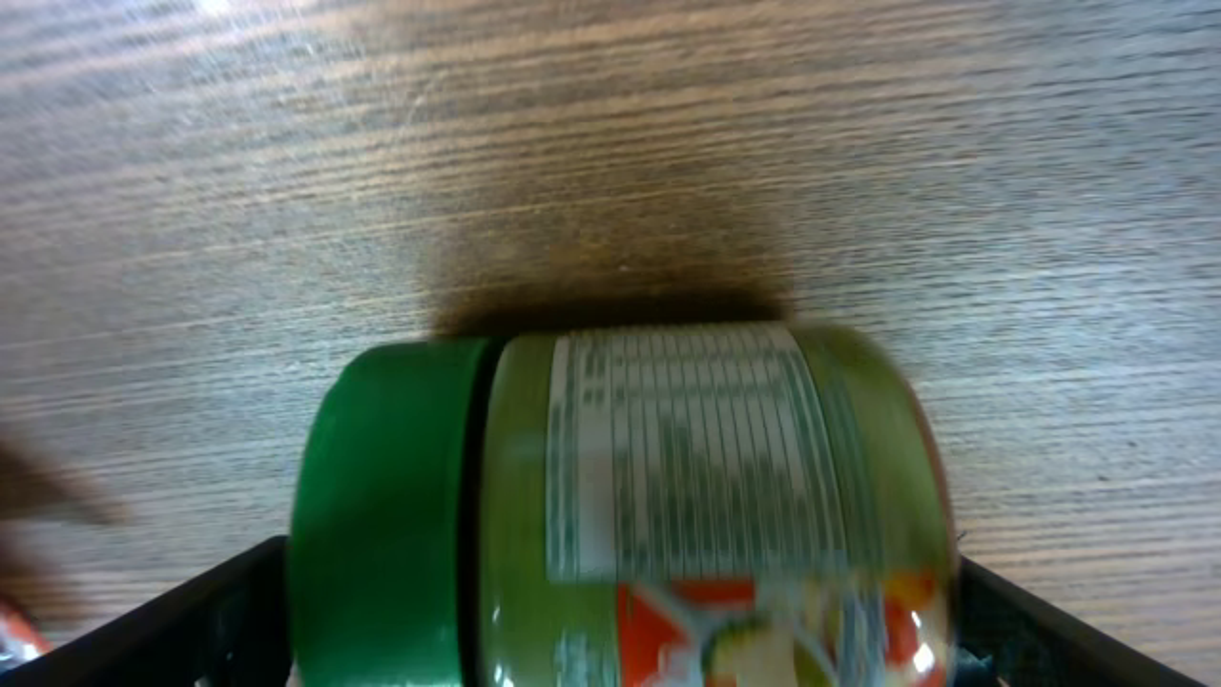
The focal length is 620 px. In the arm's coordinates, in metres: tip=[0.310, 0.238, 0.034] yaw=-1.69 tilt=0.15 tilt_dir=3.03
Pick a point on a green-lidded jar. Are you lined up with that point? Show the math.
Green-lidded jar: at (617, 506)
Spot straight below the gripper: (604, 385)
Gap right in the picture ≈ 0.002 m
Gap up in the picture ≈ 0.022 m (measured parallel to the ground, though from here the point appears below the landing spot)
Picture right, in the arm's axes = (cos(yaw), sin(yaw)) = (cos(-1.69), sin(-1.69)) = (-0.119, -0.993)
Picture up, in the arm's axes = (-sin(yaw), cos(yaw)) = (0.993, -0.119)
Move = gap right · picture right + gap up · picture up = 0.002 · (-0.119, -0.993) + 0.022 · (0.993, -0.119) = (0.022, -0.005) m
New position = tip + move = (0.310, 0.238) + (0.022, -0.005) = (0.332, 0.233) m
Distance to move = √(0.022² + (-0.005)²) = 0.023 m
Lined up (within 0.02 m)? 0.023 ≥ 0.02, so no
